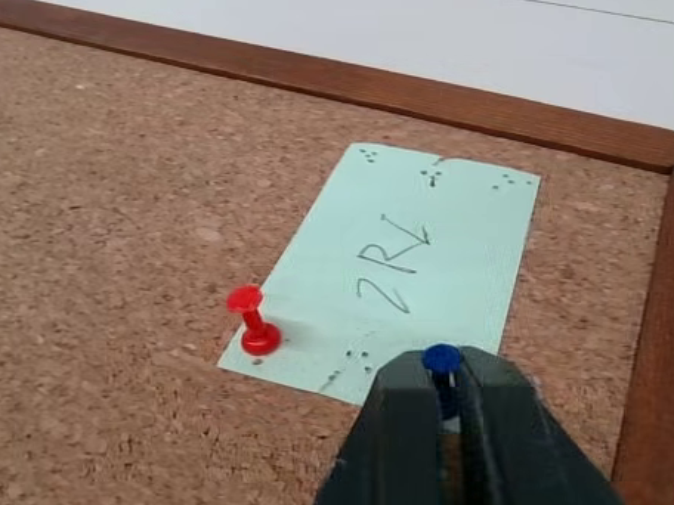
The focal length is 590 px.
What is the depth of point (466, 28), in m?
0.230
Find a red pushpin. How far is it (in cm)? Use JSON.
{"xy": [254, 325], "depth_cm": 10.8}
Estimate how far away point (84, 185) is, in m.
0.144
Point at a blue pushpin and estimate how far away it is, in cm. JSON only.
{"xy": [441, 362], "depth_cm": 9.5}
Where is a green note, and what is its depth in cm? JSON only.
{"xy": [398, 272], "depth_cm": 12.5}
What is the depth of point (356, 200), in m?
0.140
